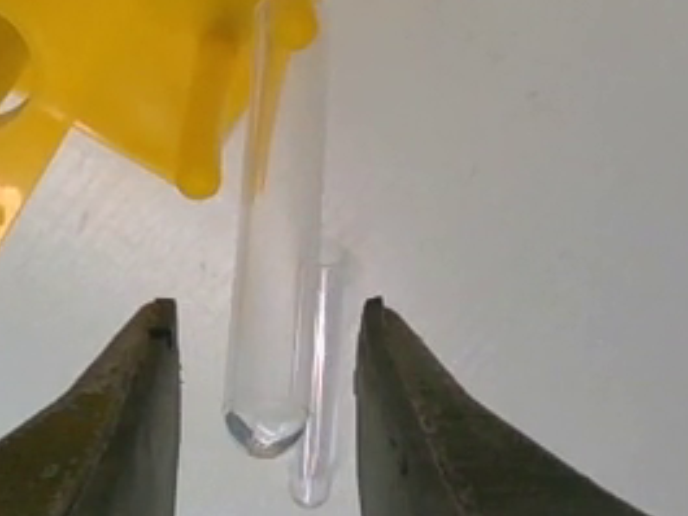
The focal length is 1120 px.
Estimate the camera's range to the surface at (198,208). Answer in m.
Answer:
Estimated at 0.289 m.
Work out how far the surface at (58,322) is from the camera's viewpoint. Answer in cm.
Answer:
The depth is 30.4 cm.
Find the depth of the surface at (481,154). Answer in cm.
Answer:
Maybe 28.5 cm.
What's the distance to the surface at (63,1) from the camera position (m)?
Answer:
The surface at (63,1) sits about 0.171 m away.
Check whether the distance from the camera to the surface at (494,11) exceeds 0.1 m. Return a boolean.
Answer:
true
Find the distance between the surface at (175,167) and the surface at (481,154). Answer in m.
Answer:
It's about 0.077 m.
